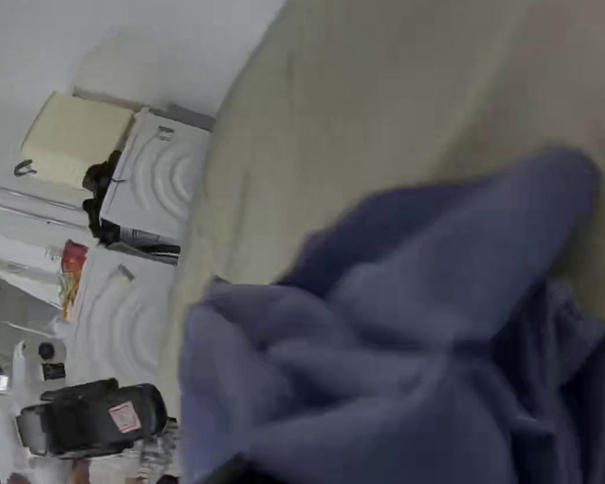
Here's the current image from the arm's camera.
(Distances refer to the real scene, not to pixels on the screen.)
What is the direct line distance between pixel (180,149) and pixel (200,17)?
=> 0.60 m
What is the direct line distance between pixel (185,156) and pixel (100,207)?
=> 0.44 m
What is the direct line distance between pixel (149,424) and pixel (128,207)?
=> 1.28 m
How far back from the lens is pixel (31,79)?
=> 1.16 m
